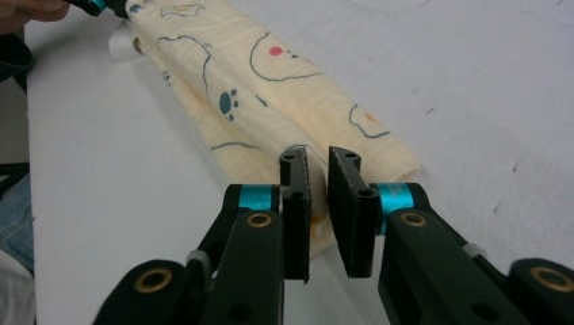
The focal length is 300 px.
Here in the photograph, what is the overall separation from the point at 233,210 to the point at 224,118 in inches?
3.99

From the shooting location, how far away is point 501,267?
0.099m

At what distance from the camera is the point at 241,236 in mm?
61

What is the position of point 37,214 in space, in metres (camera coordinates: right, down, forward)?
(-0.170, 0.036, 0.199)

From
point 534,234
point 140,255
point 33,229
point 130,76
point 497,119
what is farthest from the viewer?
point 130,76

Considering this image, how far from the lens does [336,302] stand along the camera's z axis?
111 mm

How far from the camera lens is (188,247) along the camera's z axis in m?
0.145

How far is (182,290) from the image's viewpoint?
5.1cm

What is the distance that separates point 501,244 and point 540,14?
0.401ft

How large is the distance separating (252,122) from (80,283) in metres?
0.129

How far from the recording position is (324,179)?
0.343ft

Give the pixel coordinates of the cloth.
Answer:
(271, 87)

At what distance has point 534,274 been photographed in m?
0.051

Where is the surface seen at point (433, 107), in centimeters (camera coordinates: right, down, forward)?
(7.0, -2.6, 13.9)

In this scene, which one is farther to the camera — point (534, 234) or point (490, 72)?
point (490, 72)

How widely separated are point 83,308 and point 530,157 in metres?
0.216

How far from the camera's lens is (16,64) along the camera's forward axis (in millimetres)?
313
